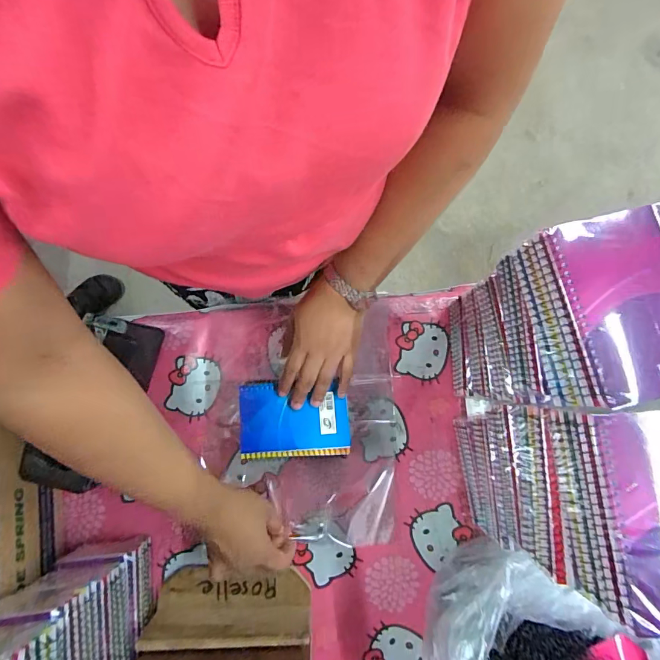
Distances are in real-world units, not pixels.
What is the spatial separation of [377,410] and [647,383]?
0.298m

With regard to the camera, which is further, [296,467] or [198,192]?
[296,467]

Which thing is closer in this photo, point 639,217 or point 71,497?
point 639,217

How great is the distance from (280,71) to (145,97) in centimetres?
6.1

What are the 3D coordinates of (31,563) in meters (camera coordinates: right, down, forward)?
(-0.330, 0.258, 0.441)

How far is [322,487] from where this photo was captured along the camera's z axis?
52.6 centimetres

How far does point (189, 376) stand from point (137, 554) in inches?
8.50

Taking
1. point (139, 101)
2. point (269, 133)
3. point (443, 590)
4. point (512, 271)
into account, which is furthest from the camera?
point (443, 590)

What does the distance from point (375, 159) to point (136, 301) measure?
48.07 inches

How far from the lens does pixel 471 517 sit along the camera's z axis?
52.1 centimetres

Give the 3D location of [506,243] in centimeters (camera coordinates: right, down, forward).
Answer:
(55.6, -27.4, 126.5)

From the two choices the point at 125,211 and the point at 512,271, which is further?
the point at 512,271

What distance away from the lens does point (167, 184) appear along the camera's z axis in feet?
0.643

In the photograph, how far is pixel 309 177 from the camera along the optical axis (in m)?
0.230

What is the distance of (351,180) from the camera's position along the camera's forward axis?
0.833ft

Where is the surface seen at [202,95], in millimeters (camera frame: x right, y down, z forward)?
(-58, -106, 177)

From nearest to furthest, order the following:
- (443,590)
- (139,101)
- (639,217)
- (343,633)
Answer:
(139,101), (639,217), (443,590), (343,633)

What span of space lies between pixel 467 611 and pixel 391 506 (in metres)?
0.147

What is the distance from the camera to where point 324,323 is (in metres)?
0.458

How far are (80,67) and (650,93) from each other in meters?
2.005

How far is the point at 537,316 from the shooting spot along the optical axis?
12.72 inches

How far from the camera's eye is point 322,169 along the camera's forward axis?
9.08 inches

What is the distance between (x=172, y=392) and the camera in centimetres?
54.4
